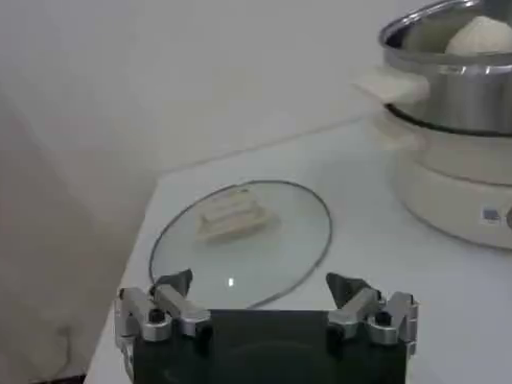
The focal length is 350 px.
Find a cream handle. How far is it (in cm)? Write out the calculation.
Position in the image: (393, 86)
Edge pixels: (353, 84), (428, 84)
Size in the image = 428 - 353 = 75 px
True size ≈ 7.8 cm
Depth = focal length · true size / size in the image = 350 · 7.8 / 75 = 36.4 cm
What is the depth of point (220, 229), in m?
0.512
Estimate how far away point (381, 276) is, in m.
0.398
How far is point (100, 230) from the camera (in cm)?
90.8
